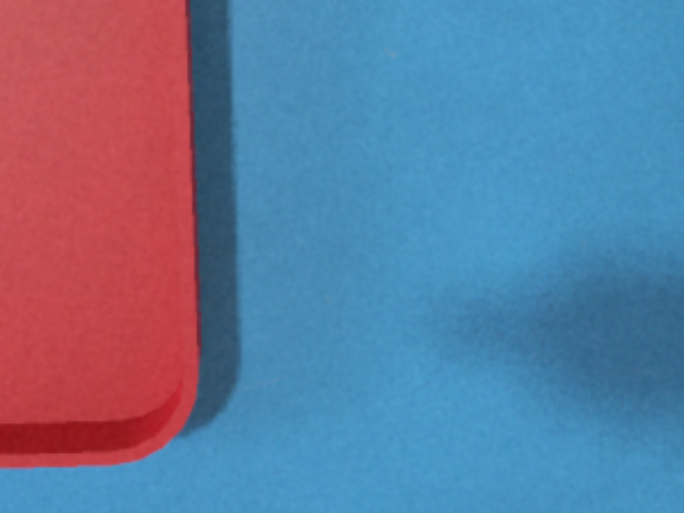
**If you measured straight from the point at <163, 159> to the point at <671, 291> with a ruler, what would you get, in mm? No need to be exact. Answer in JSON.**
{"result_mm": 146}

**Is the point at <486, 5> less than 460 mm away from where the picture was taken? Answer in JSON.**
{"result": true}

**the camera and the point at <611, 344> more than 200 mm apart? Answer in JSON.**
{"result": true}

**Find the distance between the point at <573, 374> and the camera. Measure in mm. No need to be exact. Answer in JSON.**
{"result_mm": 379}

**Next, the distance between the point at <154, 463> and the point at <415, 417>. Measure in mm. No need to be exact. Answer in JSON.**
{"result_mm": 75}

